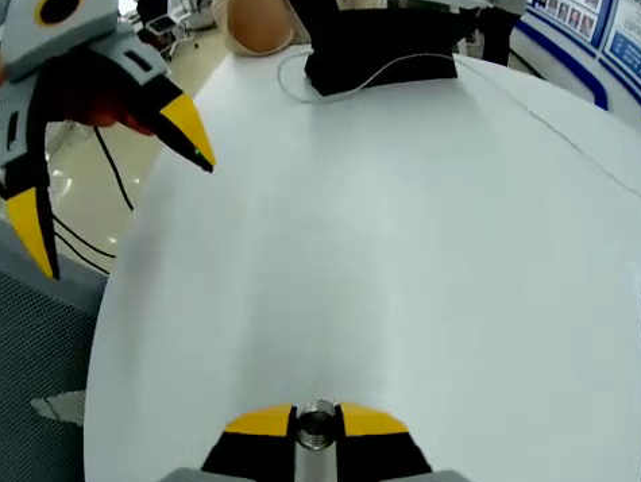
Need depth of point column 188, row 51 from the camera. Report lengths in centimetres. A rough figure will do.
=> around 262 cm
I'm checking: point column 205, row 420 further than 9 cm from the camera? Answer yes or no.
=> yes
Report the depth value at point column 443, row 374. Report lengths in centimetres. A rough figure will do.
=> around 16 cm
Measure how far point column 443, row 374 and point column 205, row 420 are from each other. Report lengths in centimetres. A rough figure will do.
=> around 16 cm
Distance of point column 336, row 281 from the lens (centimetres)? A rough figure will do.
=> around 20 cm
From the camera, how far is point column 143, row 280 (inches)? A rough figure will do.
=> around 8 in
